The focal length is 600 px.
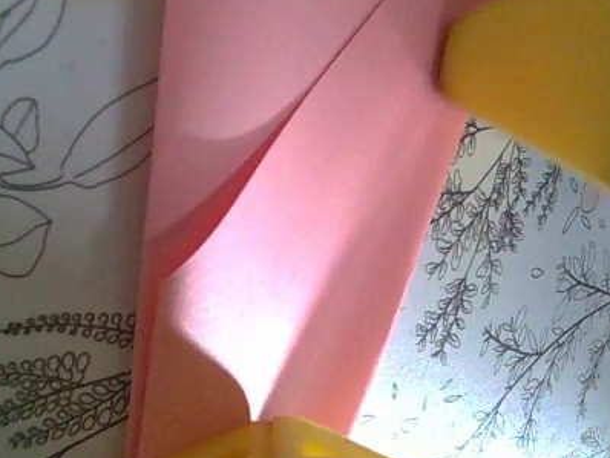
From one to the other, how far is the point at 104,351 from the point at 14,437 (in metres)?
0.014

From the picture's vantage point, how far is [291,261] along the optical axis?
9.1cm

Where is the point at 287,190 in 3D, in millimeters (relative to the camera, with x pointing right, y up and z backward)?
(-3, 6, -88)

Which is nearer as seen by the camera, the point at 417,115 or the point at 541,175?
the point at 417,115

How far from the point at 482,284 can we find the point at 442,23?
0.179ft

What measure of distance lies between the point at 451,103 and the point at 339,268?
38mm

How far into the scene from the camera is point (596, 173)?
0.085 metres

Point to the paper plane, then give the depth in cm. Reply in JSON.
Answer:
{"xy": [287, 170], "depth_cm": 8.8}

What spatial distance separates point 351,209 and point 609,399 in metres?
0.132

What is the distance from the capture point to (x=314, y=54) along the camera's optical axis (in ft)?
0.289

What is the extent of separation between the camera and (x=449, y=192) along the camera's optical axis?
0.383ft

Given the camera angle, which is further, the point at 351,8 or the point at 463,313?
the point at 463,313

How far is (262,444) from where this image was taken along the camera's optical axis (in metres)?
0.081

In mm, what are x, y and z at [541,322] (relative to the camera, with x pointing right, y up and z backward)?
(57, -23, -149)

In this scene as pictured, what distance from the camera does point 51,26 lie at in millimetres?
64

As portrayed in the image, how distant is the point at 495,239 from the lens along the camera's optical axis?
130mm

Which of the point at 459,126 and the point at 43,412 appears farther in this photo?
the point at 459,126

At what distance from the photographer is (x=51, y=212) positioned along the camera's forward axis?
0.221ft
